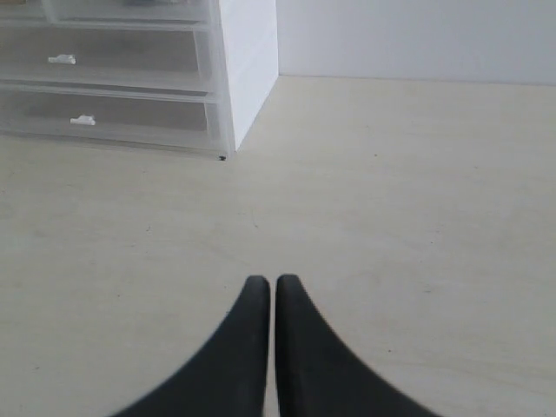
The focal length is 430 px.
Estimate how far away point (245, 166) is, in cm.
48.9
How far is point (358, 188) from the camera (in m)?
0.447
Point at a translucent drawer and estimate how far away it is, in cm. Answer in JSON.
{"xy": [161, 60], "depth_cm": 45.7}
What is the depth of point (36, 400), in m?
0.274
